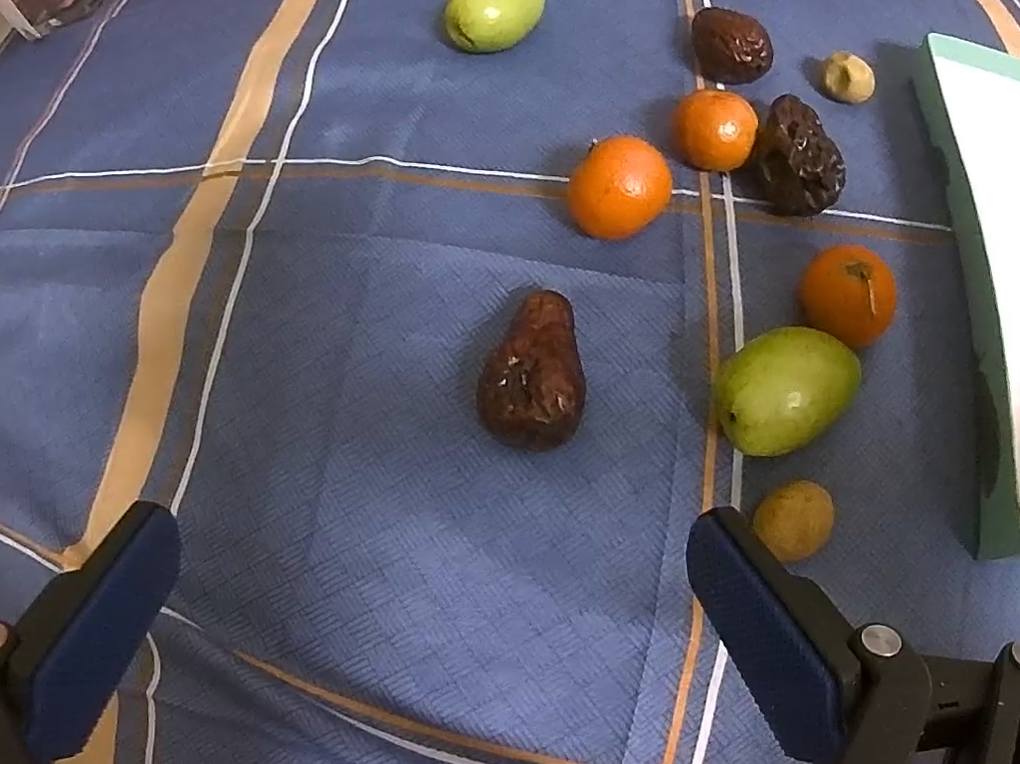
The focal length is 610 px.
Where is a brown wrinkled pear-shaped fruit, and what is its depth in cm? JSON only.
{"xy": [530, 383], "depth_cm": 18.0}
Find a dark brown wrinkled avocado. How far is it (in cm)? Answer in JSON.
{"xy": [729, 42], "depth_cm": 21.8}
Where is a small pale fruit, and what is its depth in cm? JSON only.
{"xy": [846, 74], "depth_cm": 20.6}
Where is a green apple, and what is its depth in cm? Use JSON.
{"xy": [498, 6], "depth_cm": 25.2}
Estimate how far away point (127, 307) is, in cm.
26.5
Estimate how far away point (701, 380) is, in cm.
19.1
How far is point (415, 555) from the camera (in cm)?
19.0
